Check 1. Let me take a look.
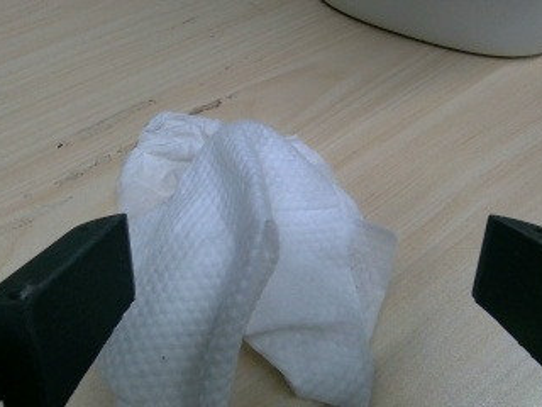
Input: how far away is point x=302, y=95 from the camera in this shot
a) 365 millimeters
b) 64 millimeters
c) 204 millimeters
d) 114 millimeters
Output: c)
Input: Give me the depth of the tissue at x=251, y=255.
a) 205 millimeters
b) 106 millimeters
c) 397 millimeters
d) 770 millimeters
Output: b)
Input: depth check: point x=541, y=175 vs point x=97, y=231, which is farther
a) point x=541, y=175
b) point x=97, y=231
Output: a)
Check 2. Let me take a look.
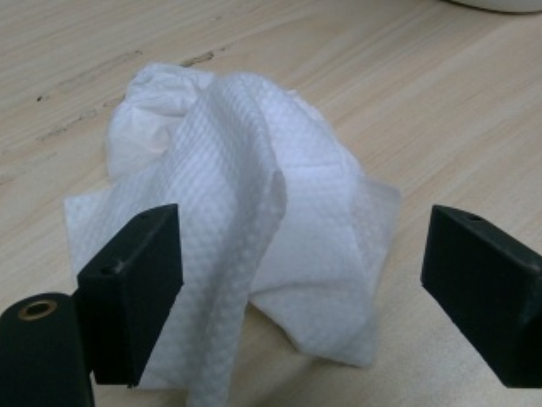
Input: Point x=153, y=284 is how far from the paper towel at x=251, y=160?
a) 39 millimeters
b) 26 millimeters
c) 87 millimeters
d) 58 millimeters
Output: a)
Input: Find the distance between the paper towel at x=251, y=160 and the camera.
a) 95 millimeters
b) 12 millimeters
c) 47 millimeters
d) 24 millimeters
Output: a)
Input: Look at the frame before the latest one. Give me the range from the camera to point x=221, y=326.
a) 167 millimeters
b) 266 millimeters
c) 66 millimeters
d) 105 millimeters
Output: d)
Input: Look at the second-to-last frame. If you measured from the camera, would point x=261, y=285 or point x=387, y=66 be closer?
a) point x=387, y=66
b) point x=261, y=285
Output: b)
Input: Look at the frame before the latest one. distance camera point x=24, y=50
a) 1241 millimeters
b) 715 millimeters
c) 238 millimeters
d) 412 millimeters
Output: c)
